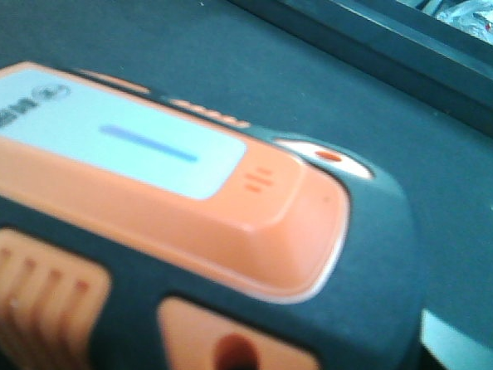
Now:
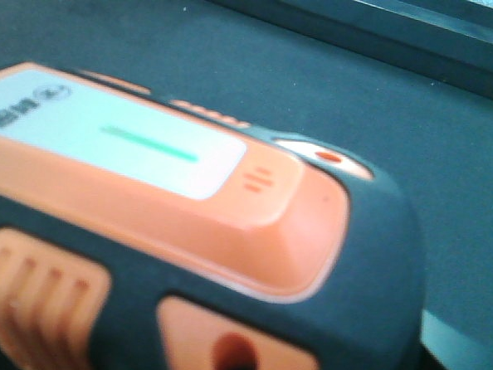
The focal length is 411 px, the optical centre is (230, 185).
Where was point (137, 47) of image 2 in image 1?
[150, 34]
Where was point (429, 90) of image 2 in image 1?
[432, 119]
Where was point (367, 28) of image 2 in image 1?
[380, 50]
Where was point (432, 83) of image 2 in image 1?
[436, 113]
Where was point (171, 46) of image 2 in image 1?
[184, 38]
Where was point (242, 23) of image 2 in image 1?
[257, 26]
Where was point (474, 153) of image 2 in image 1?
[469, 187]
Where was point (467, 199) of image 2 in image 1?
[459, 230]
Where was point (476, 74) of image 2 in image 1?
[480, 110]
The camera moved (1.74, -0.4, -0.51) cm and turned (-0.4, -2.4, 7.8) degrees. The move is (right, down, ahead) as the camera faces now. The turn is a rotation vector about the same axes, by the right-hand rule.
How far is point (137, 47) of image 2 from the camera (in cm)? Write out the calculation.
Match in image 1: (150, 34)
Lens distortion: small
With the camera's turn undone = (150, 34) rotated by (0.4, 2.4, -7.8) degrees = (148, 43)
Disparity in x = 148 − 137 = 11 px
Pixels from centre = 148 − 230 = -82 px
Depth = (focal length × move right − pixels from centre × move ahead) / disparity = (411 × 1.74 − (-82) × (-0.51)) / 11 = (715.14 − 41.82) / 11 = 673.32 / 11 = 61.2 cm
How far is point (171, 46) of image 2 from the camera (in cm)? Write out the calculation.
Match in image 1: (184, 38)
Lens distortion: small
With the camera's turn undone = (184, 38) rotated by (0.4, 2.4, -7.8) degrees = (182, 42)
Disparity in x = 182 − 171 = 11 px
Pixels from centre = 182 − 230 = -48 px
Depth = (focal length × move right − pixels from centre × move ahead) / disparity = (411 × 1.74 − (-48) × (-0.51)) / 11 = (715.14 − 24.48) / 11 = 690.66 / 11 = 62.8 cm
